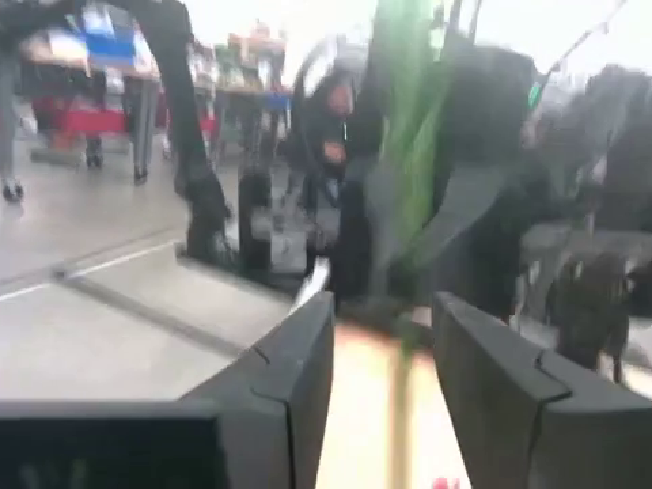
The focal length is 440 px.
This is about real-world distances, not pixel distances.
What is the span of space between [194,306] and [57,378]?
2.298ft

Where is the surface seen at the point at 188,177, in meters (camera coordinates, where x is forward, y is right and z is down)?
(0.715, -0.220, -0.108)

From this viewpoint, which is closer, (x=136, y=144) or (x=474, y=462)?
(x=474, y=462)

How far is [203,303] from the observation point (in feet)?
7.162

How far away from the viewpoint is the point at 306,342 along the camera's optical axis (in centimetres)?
7.7

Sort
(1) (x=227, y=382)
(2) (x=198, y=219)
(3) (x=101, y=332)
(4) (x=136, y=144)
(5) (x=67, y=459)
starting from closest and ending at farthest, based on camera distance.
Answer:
(5) (x=67, y=459) → (1) (x=227, y=382) → (2) (x=198, y=219) → (3) (x=101, y=332) → (4) (x=136, y=144)

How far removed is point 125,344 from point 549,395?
75.46 inches

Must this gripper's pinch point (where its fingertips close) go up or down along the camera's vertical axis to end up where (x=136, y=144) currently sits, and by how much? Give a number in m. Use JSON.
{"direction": "up", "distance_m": 0.874}

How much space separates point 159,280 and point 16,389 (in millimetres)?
920

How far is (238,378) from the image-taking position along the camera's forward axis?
0.065 metres

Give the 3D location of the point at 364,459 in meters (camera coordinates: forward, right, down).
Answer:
(0.422, 0.037, 0.206)

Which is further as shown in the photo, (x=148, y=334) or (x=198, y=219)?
(x=148, y=334)

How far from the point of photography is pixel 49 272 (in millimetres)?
2174

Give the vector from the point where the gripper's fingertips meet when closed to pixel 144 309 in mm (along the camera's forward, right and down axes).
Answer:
(1924, -834, 274)

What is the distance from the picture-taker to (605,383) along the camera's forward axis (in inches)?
2.44

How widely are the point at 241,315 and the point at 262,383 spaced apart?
2.137 m

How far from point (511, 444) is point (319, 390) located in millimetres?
33

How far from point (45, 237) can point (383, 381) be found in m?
2.588

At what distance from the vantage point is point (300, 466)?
2.62 inches

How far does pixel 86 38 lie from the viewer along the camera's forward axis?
10.420 feet

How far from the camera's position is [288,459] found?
5.8cm

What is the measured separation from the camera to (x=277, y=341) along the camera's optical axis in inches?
3.00

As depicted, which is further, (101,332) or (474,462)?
(101,332)

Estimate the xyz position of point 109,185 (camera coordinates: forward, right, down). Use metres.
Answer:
(3.646, -1.757, -0.481)

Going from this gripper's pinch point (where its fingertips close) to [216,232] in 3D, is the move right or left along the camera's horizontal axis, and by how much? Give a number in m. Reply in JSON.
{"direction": "left", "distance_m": 0.194}

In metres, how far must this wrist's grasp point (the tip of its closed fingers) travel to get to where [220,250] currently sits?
0.662

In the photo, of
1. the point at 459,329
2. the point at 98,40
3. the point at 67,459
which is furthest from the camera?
the point at 98,40
